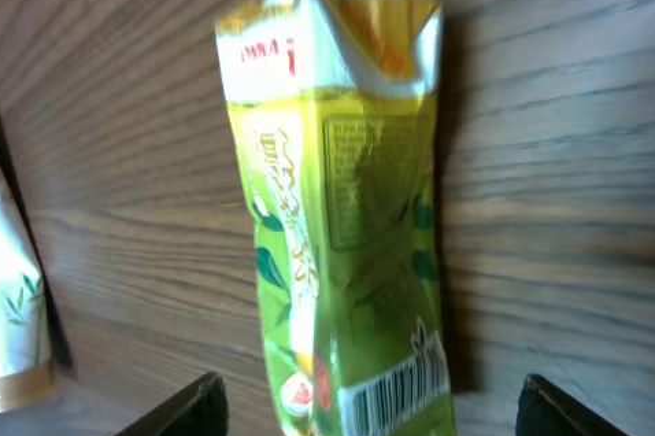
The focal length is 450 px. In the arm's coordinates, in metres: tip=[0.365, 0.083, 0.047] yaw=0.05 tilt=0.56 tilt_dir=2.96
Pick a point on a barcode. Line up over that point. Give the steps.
Barcode: pixel (384, 401)
Where the gripper would land: (450, 314)
Error right in the image: about -0.007 m
Error up in the image: about -0.016 m
Image right, in the arm's axes = (cos(yaw), sin(yaw)) = (cos(0.05), sin(0.05)) = (0.999, 0.050)
Image up, in the arm's axes = (-sin(yaw), cos(yaw)) = (-0.050, 0.999)
Move = error right * image right + error up * image up = -0.007 * (0.999, 0.050) + (-0.016) * (-0.050, 0.999) = (-0.006, -0.016) m
New position = tip + move = (0.365, 0.083) + (-0.006, -0.016) = (0.359, 0.067) m
Distance to move = sqrt((-0.006)^2 + (-0.016)^2) = 0.017 m
Lined up before the move (within 0.02 m)? 0.017 < 0.02, so yes
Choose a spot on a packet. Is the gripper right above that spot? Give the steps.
Packet: pixel (329, 52)
Where the gripper would land: (450, 314)
Error right in the image: about -0.021 m
Error up in the image: about 0.070 m
Image right, in the arm's axes = (cos(yaw), sin(yaw)) = (cos(0.05), sin(0.05)) = (0.999, 0.050)
Image up, in the arm's axes = (-sin(yaw), cos(yaw)) = (-0.050, 0.999)
Move = error right * image right + error up * image up = -0.021 * (0.999, 0.050) + 0.070 * (-0.050, 0.999) = (-0.024, 0.069) m
New position = tip + move = (0.365, 0.083) + (-0.024, 0.069) = (0.341, 0.152) m
Distance to move = sqrt((-0.024)^2 + 0.069^2) = 0.073 m
Lined up (within 0.02 m)? 0.073 >= 0.02, so no
